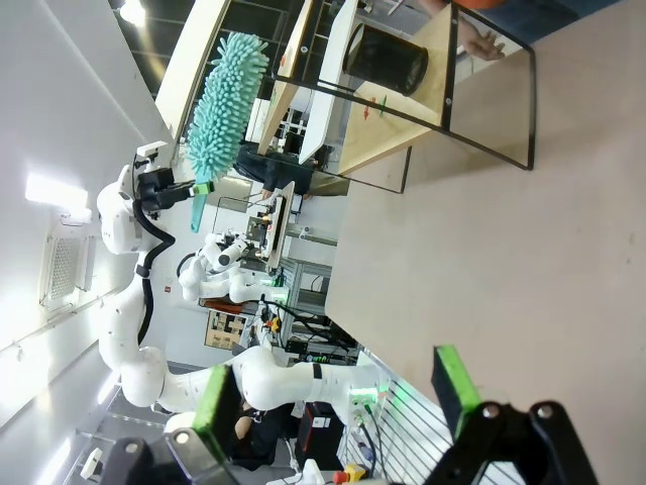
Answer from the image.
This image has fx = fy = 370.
Determine whether pixel x=357, y=232 is positioned at a distance of less than 530 mm from the camera.
[1] Yes
[2] No

2

Report the depth value at pixel x=386, y=73.
[1] 219 mm
[2] 442 mm

2

distance camera pixel x=76, y=271
[1] 2747 mm
[2] 354 mm
[3] 1387 mm
[4] 701 mm

1

Please estimate how far pixel x=143, y=95 lies from pixel x=407, y=143.
[1] 3967 mm
[2] 1346 mm
[3] 2311 mm
[4] 6811 mm

1

What is the direct line distance between pixel x=386, y=73 and pixel x=357, y=232?
[1] 294 mm
[2] 137 mm
[3] 629 mm

3

So how far away from us is pixel x=407, y=143 in this picture?
[1] 486 mm
[2] 228 mm

1

what depth is pixel x=162, y=332 at
[1] 52118 mm
[2] 10955 mm
[3] 5022 mm
[4] 23894 mm

3

